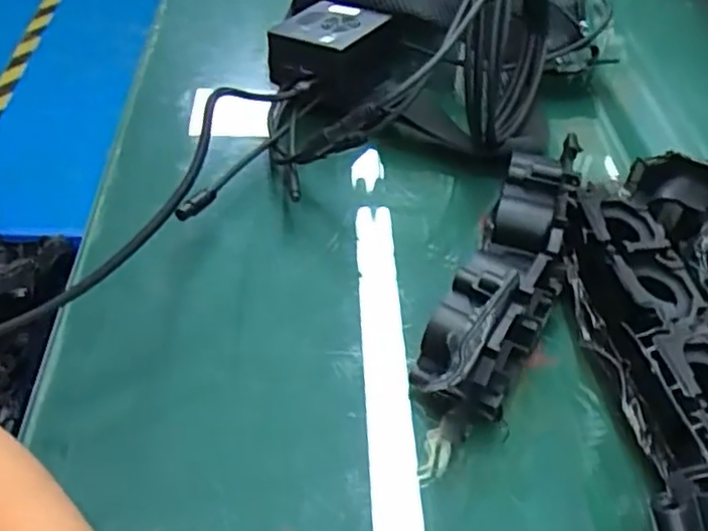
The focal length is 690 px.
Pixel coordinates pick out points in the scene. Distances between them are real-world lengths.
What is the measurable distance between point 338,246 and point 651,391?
0.211m

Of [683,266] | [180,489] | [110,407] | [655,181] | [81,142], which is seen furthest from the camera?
[81,142]

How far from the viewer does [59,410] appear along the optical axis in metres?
0.366

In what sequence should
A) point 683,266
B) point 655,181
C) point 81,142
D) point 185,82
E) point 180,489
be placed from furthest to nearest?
point 81,142
point 185,82
point 655,181
point 683,266
point 180,489

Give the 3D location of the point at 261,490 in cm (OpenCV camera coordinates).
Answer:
(-4.4, 10.7, 32.9)

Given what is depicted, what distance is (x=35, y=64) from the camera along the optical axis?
70.07 inches

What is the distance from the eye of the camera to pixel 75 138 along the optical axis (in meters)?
1.673

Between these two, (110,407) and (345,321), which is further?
(345,321)

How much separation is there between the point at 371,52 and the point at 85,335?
0.295 meters

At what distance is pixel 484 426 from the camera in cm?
35.7

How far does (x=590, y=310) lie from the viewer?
1.310 ft

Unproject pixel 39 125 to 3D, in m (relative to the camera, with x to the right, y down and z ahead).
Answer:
(-0.766, -0.342, 1.681)

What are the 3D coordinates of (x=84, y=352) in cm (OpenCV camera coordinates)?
(-15.3, 4.9, 39.2)

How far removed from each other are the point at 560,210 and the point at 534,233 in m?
0.024

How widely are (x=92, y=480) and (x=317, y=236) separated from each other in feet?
0.677

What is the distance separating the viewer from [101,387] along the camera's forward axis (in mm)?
373

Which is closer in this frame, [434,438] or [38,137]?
[434,438]

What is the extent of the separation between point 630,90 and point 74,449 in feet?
3.546

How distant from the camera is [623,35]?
1.192 meters

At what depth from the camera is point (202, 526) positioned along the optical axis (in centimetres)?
32.0

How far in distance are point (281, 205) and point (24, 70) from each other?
1593mm

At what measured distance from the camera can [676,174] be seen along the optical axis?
45.0 centimetres

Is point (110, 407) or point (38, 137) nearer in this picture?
point (110, 407)
